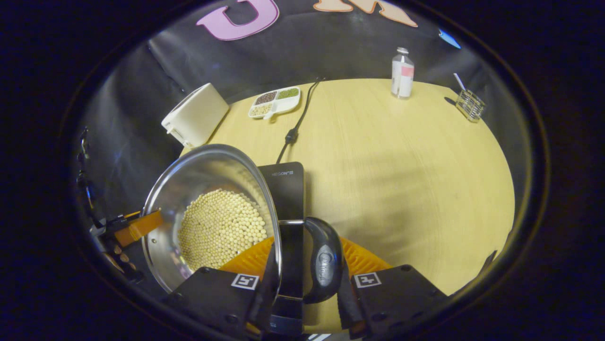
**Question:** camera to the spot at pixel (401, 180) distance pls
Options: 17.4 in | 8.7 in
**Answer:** 8.7 in

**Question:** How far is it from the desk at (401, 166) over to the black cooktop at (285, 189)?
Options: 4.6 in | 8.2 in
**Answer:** 8.2 in

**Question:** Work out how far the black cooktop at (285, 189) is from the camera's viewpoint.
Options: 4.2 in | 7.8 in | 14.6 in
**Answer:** 7.8 in

